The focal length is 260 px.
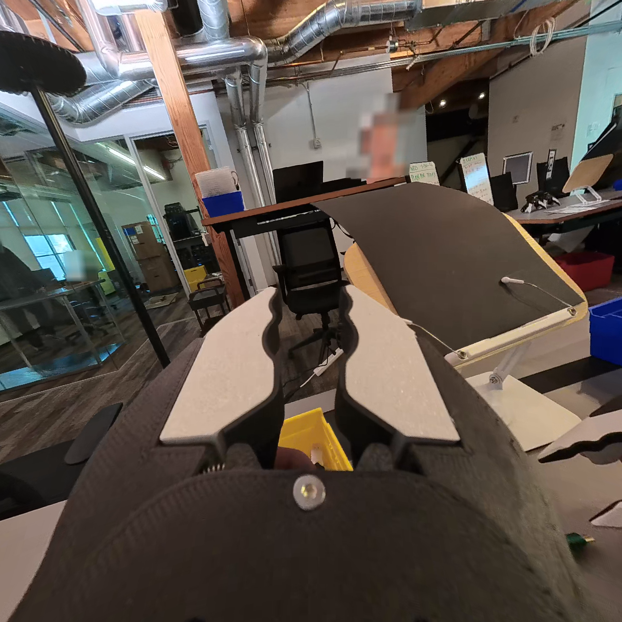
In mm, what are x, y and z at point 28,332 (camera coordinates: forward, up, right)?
(3604, -293, -3894)

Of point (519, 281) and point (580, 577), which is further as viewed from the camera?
point (519, 281)

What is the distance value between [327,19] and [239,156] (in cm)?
196.6

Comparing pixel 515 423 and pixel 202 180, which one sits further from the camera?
pixel 202 180

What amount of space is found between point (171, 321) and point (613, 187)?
17.897 ft

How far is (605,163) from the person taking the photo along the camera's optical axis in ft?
6.576

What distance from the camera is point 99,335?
3582 mm

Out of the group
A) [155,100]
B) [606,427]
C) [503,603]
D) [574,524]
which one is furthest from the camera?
[155,100]

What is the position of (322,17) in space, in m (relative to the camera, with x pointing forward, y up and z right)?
(2.433, 2.735, 0.107)

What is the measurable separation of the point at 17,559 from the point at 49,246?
476.8 cm

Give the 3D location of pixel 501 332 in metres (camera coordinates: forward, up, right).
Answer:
(0.358, -0.030, 0.262)

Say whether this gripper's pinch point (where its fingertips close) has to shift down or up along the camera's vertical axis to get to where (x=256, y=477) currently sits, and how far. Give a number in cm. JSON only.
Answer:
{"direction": "down", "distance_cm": 4.3}

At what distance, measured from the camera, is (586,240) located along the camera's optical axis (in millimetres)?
2863

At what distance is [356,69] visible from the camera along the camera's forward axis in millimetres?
3742

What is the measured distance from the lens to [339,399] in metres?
0.075

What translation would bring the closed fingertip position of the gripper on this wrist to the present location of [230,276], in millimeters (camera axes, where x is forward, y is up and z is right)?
(2425, 329, -795)

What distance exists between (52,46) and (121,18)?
187.0cm

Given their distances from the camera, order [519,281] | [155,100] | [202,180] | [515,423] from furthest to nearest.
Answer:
[155,100] > [202,180] > [515,423] > [519,281]

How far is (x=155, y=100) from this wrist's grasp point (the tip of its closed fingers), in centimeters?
414.0

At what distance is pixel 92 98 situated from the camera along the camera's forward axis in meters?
2.542

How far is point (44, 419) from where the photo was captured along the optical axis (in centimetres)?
215.5

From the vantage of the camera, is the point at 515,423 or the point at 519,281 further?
the point at 515,423

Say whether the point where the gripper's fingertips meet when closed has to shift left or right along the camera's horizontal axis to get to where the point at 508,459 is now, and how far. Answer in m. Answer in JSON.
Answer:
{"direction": "right", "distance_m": 0.043}

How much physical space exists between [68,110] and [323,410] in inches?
143.06

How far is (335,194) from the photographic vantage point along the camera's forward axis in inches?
58.63

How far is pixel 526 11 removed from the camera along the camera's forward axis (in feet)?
11.886

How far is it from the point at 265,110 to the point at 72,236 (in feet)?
11.365
